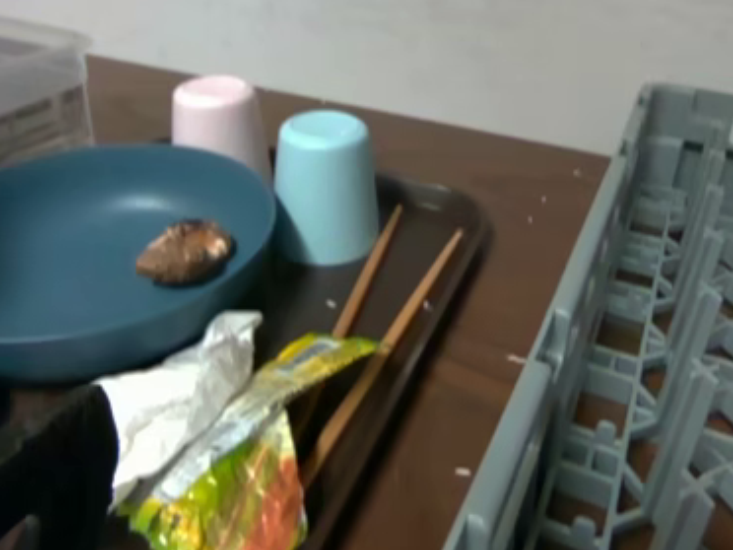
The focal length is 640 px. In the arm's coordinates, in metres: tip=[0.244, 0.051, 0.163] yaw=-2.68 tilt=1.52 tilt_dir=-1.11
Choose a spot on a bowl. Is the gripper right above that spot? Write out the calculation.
Bowl: at (2, 275)
Going straight down, the gripper lands: below the picture
Offset right in the picture ≈ -0.257 m
Offset up in the picture ≈ 0.244 m
Picture right, in the arm's axes = (cos(yaw), sin(yaw)) = (cos(-2.68), sin(-2.68)) = (-0.895, -0.445)
Picture up, in the arm's axes = (-sin(yaw), cos(yaw)) = (0.445, -0.895)
Move = offset right × picture right + offset up × picture up = -0.257 × (-0.895, -0.445) + 0.244 × (0.445, -0.895) = (0.339, -0.104) m
New position = tip + move = (0.244, 0.051) + (0.339, -0.104) = (0.583, -0.053) m
Length of the move = √(0.339² + (-0.104)²) = 0.355 m
Lined up (within 0.02 m)? 0.355 ≥ 0.02, so no
